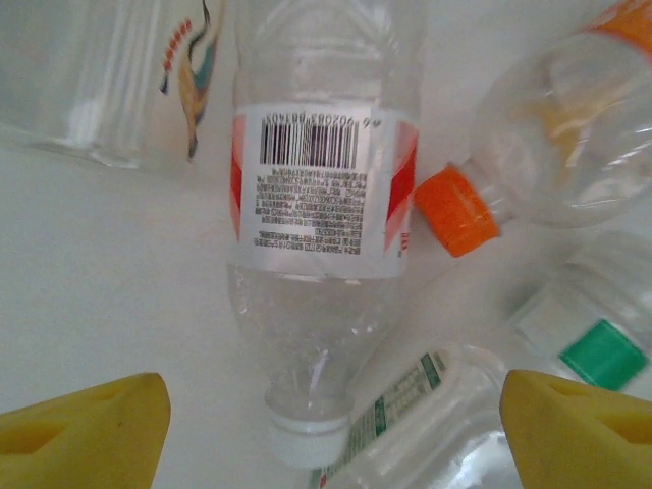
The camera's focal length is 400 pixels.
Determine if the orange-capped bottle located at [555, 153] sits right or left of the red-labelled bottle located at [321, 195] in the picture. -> Right.
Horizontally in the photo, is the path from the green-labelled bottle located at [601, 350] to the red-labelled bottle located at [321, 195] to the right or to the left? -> Left.
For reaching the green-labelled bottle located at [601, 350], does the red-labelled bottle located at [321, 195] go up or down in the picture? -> Down.
